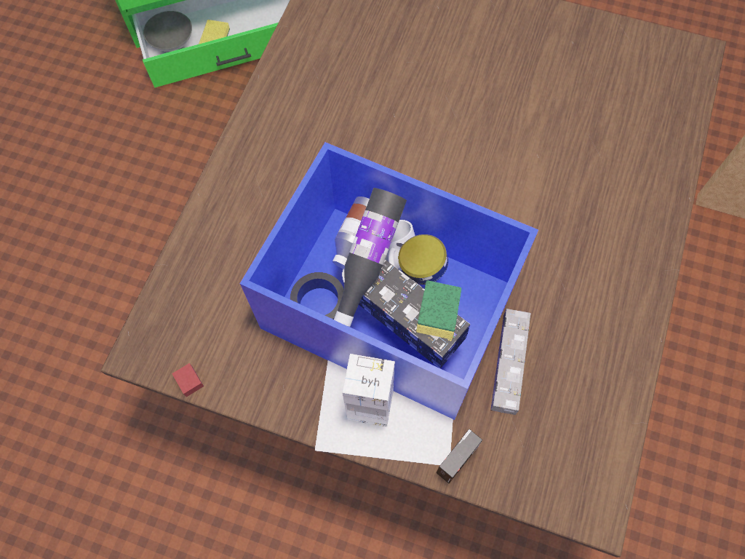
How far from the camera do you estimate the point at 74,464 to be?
74.04 inches

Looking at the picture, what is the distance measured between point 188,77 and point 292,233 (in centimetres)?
126.6

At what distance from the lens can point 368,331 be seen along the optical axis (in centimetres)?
137.7

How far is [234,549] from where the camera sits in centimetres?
179.5

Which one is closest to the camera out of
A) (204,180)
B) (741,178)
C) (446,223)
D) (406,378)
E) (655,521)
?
(406,378)

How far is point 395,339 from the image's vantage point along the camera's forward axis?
1.37 meters

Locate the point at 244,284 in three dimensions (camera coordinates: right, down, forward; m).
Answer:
(-0.208, 0.009, 1.181)

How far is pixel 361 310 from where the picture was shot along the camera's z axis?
4.572ft

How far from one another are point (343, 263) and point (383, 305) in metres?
0.12

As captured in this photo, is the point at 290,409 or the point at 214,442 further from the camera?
the point at 214,442

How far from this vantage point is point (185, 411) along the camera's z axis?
6.337 ft

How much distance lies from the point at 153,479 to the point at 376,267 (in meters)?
1.02

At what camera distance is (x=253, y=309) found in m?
1.29

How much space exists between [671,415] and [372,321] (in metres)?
0.98

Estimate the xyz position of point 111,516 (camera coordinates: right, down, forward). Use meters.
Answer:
(-0.653, 0.593, 1.829)

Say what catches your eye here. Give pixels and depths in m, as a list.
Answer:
- can (423, 258): 1.258 m
- bottle (369, 250): 1.196 m

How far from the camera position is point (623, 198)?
1486 millimetres

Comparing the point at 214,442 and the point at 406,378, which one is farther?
the point at 214,442
